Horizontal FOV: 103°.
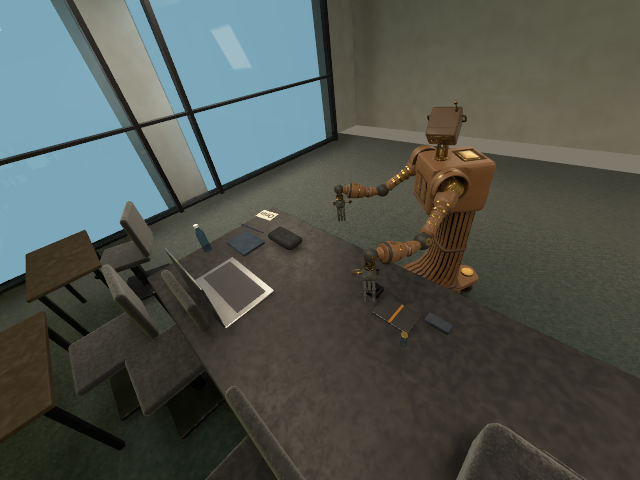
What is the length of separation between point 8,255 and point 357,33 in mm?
7398

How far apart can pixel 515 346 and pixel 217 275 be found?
1.812m

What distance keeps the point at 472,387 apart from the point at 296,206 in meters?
3.317

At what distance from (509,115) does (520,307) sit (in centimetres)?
432.5

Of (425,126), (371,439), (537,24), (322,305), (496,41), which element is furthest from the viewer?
(425,126)

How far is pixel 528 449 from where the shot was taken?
750 mm

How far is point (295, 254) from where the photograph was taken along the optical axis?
1958 mm

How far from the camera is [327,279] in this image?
171.0 centimetres

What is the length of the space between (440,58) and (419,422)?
20.601 feet

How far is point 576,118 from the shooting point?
13.779 feet

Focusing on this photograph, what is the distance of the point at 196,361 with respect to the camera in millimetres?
1612

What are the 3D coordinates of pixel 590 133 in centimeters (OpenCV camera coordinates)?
(443.2, -174.5, 417.5)

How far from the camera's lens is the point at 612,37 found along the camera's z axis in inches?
140.26

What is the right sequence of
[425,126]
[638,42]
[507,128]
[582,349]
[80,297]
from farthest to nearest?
[425,126], [507,128], [638,42], [80,297], [582,349]

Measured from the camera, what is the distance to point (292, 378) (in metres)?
1.229

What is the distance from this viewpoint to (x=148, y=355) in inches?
66.52

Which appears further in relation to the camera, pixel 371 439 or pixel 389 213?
pixel 389 213

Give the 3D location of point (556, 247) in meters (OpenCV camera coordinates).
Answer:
(2.466, 0.078, 2.658)

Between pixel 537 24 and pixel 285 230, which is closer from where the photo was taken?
pixel 285 230

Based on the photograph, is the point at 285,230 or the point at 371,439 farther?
the point at 285,230

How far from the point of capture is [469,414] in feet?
3.375

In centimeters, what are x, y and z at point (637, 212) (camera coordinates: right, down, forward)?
(363.9, -31.5, 292.1)

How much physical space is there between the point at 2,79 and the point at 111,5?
1604 mm
